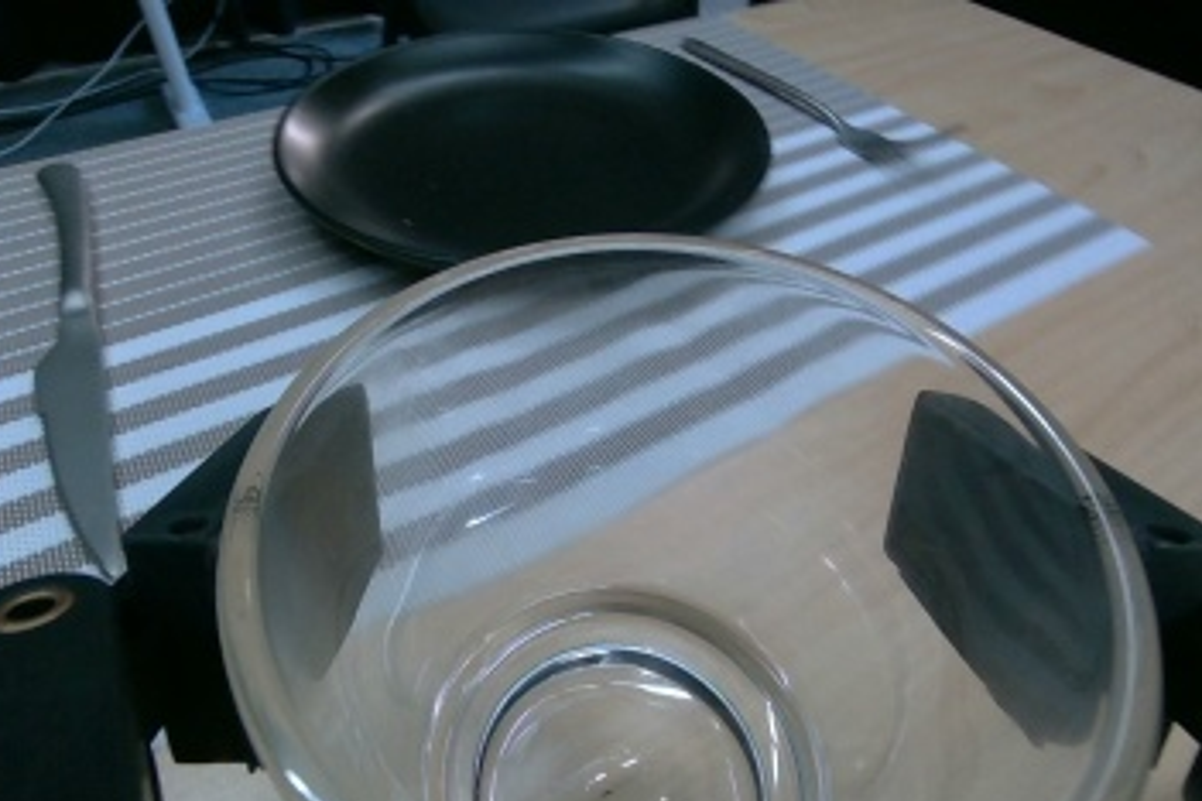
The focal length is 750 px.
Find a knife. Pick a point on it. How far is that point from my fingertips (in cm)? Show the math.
Where the fingertips would meet: at (628, 460), depth ≈ 11.4 cm
Knife: at (73, 409), depth ≈ 23.8 cm
Forward = object depth - fingertip depth = 23.8 - 11.4 = 12.4 cm
Right of the fingertips ≈ -16.8 cm
Down from the fingertips ≈ -0.8 cm
Total distance = √(forward² + right² + down²) = √(12.4² + (-16.8)² + (-0.8)²) = 20.9 cm
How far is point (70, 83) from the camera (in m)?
1.684
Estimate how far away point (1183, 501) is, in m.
0.229
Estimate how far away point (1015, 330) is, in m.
0.281
